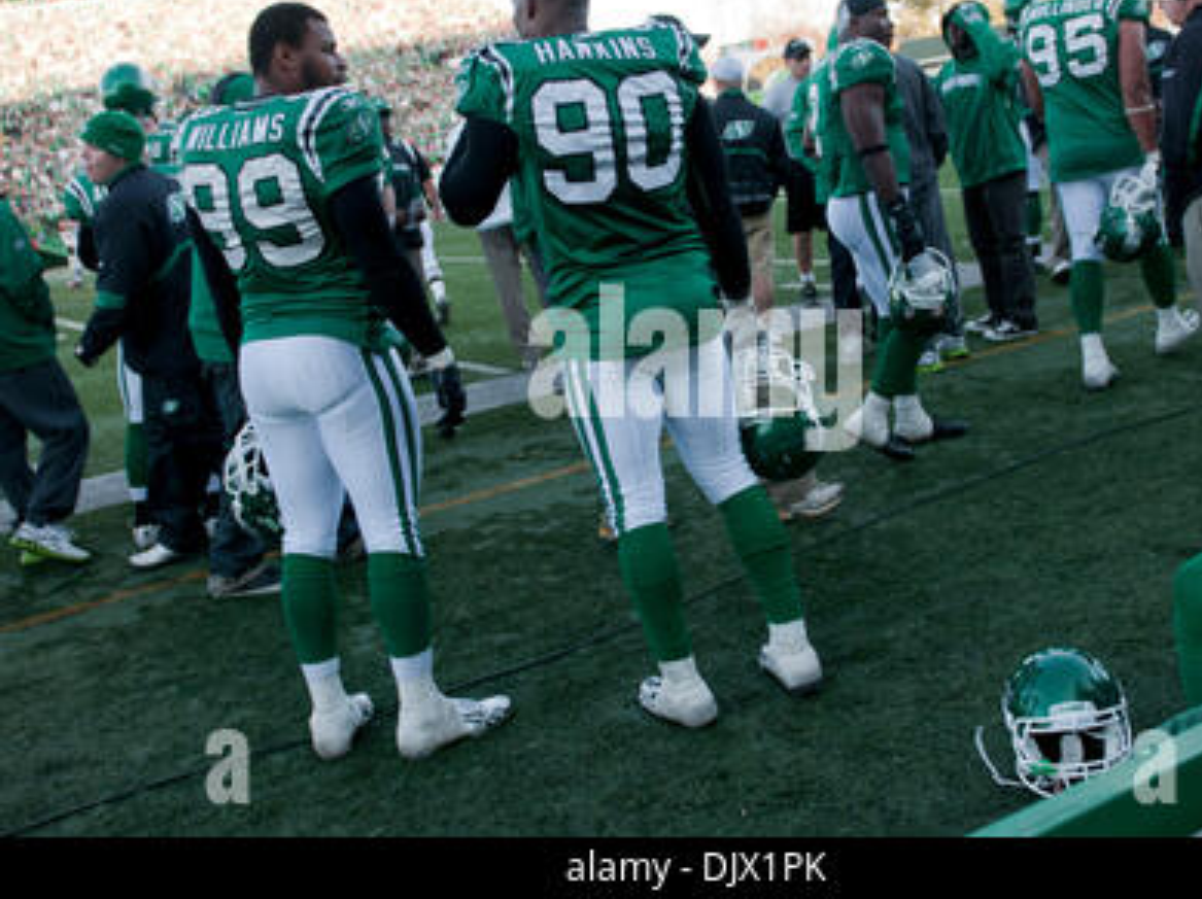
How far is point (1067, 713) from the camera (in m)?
2.420
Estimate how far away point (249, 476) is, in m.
3.592
